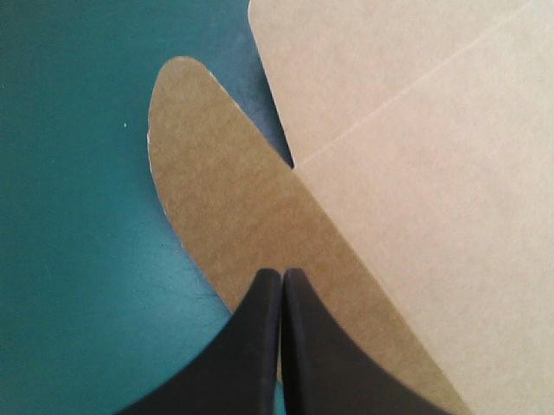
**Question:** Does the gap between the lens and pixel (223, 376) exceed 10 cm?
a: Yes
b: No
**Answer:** b

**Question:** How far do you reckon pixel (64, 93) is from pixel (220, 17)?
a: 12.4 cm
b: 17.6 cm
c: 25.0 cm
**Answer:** a

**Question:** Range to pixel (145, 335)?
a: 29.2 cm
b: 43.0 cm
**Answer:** a

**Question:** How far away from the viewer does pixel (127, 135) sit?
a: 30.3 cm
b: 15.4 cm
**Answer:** a

